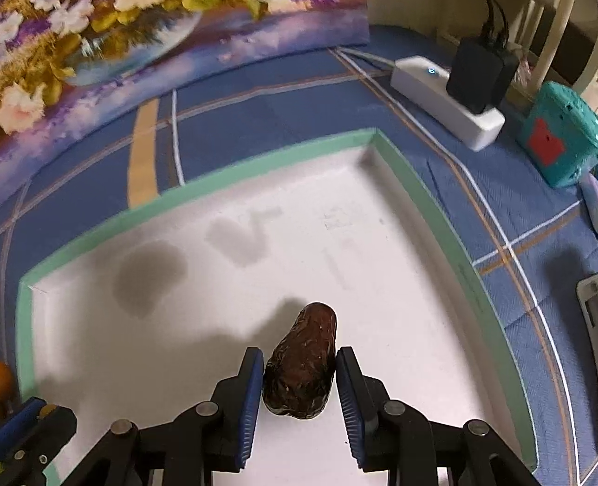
The dark brown oblong fruit at x=301, y=367 lies at roughly eleven centimetres from the camera.
The distance between the lens and point x=451, y=218 is seventeen centimetres.
Point x=532, y=248 is at a depth of sixteen centimetres.
The dark brown oblong fruit at x=301, y=367 and point x=532, y=248 sit about nineteen centimetres from each other.
Checking point x=124, y=233 against point x=314, y=419, the one with less depth is point x=314, y=419.
The estimated distance from point x=381, y=301 to point x=250, y=210 is ten centimetres.
As far as I can tell, point x=250, y=210 is eighteen centimetres from the camera.
Point x=381, y=301 has a depth from the camera of fifteen centimetres.
